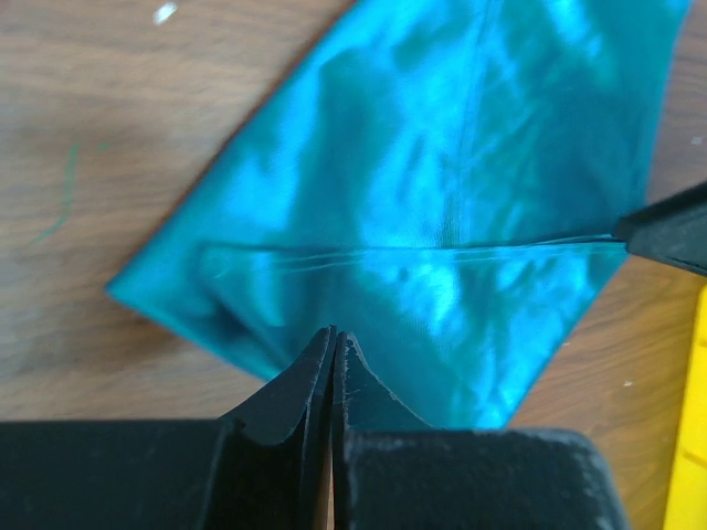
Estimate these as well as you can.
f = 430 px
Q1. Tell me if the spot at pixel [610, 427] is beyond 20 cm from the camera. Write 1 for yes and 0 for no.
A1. 1

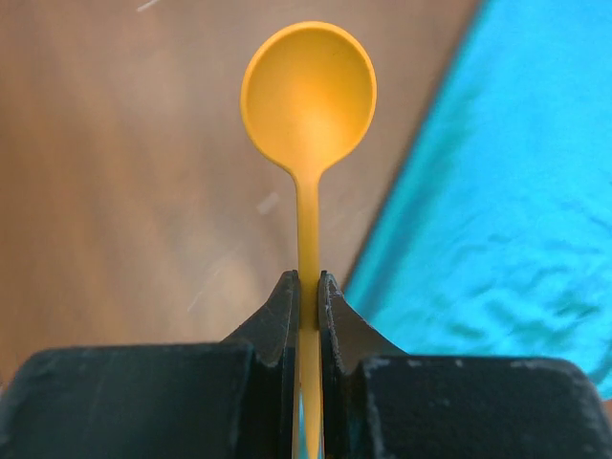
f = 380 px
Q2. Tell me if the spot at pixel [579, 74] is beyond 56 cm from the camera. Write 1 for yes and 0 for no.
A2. 0

